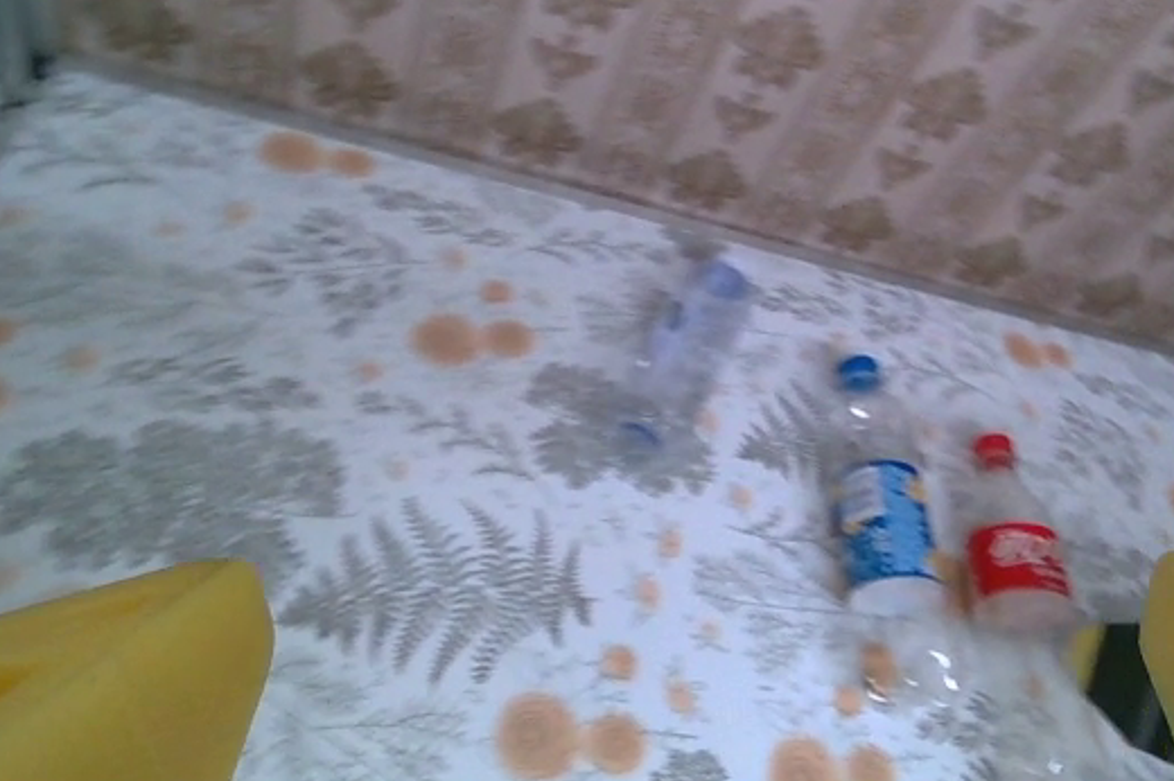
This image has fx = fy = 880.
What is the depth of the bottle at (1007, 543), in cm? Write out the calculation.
Actual span ~ 13.3 cm
Edge pixels: (978, 438), (1031, 631)
Span in pixels = sqrt((1031 - 978)**2 + (631 - 438)**2) = 200 px
Distance from the camera = focal length * actual span / span in pixels = 880 * 13.3 / 200 = 58.5 cm
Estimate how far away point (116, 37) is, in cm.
60.8
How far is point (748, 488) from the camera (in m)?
0.57
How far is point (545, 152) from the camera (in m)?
0.70
